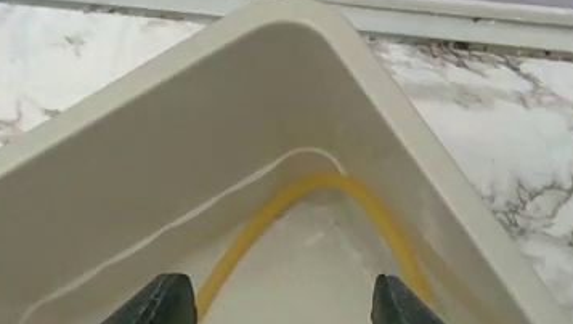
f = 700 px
Checking point (132,204) against point (366,28), the farther from the camera turns out to be point (366,28).
Checking point (525,36) against point (143,201), the farther from the camera turns out to be point (525,36).
Point (254,204) has a depth from the camera of 0.372 m.
In camera coordinates, point (540,58) has a depth of 0.401 m.
Point (201,215) lies at a distance from point (254,204) of about 0.029 m.
Point (201,215) is at a depth of 0.362 m.
